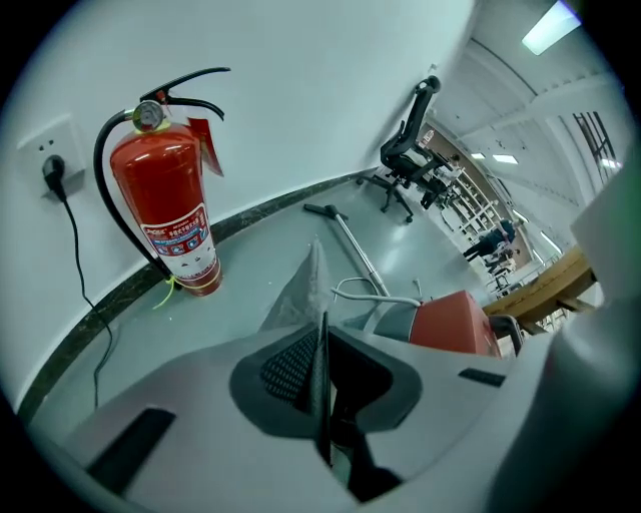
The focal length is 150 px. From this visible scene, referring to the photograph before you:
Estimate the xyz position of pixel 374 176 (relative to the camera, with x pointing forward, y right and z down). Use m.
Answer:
(1.585, 0.616, -0.897)

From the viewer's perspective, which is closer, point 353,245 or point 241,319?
point 241,319

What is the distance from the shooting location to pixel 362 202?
45.65 inches

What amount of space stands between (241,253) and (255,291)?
146 millimetres

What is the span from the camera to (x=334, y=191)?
1054mm

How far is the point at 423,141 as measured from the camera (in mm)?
1138

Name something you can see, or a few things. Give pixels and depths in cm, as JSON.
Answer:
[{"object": "metal tube", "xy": [356, 246], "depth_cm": 69.0}]

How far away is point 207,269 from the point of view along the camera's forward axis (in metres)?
0.311

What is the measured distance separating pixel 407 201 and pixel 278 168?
78.04 inches

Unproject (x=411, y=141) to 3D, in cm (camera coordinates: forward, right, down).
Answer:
(88.5, 68.4, -85.2)

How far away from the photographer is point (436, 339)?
4.37 inches

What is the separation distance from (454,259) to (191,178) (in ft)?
8.195

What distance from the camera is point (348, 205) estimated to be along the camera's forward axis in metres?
1.022

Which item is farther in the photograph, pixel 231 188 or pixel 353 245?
pixel 353 245

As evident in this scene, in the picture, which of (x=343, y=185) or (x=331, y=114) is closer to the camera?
(x=331, y=114)

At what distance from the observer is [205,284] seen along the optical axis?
33.9cm

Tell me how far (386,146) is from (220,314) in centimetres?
153.2

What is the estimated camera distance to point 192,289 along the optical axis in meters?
0.327
